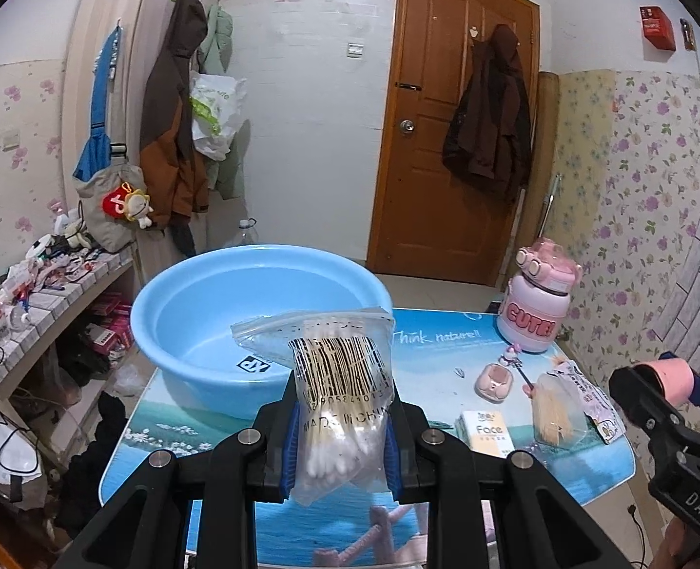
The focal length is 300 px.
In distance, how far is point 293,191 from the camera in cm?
158.7

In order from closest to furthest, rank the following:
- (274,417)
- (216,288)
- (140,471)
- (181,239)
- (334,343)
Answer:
(140,471) < (274,417) < (334,343) < (216,288) < (181,239)

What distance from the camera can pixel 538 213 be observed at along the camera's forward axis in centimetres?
140.8

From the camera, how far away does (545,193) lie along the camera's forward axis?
1.39 meters

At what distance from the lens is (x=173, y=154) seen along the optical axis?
2.789 ft

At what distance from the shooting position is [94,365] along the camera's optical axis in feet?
2.35

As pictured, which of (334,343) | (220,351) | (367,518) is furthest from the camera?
(220,351)

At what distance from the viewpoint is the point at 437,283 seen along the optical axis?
1.82 metres

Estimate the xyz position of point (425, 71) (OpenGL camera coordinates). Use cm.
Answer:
(40.6, 114.0, -126.9)

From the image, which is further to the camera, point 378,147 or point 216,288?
point 378,147

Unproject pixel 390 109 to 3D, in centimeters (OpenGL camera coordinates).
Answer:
(21.8, 92.1, -137.7)

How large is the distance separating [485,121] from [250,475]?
1.62 metres

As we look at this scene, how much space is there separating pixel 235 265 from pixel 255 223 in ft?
4.21

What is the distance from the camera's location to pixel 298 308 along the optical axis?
384mm

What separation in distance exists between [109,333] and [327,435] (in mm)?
1153

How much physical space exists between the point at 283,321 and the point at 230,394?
0.11 m

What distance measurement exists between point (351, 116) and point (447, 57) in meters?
0.66

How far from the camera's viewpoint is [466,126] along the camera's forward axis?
1.25 m

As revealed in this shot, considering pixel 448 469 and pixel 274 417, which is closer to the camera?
pixel 448 469

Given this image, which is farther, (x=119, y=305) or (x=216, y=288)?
(x=119, y=305)

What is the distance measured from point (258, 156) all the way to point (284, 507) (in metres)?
1.63

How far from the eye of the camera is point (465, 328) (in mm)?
435

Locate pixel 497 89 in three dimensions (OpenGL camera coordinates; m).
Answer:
(0.773, 1.026, -1.181)
